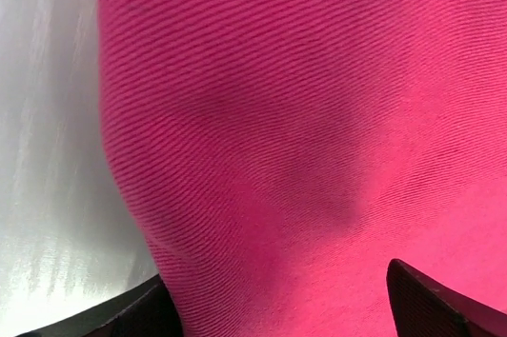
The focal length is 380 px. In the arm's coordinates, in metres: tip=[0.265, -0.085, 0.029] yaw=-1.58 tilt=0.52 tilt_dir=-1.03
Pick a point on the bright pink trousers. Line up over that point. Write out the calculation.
Bright pink trousers: at (325, 165)
Going straight down, the gripper lands at: (288, 269)
Offset right in the image: about 0.011 m
Offset up in the image: about 0.045 m
Image right, in the arm's axes = (cos(yaw), sin(yaw)) = (cos(-1.58), sin(-1.58)) = (-0.009, -1.000)
Image up, in the arm's axes = (-sin(yaw), cos(yaw)) = (1.000, -0.009)
Move = offset right * image right + offset up * image up = 0.011 * (-0.009, -1.000) + 0.045 * (1.000, -0.009) = (0.045, -0.011) m
Goal = tip + move = (0.265, -0.085) + (0.045, -0.011) = (0.310, -0.096) m
Distance to move = sqrt(0.045^2 + (-0.011)^2) = 0.046 m
Lined up before the move (within 0.02 m)? 0.046 >= 0.02, so no
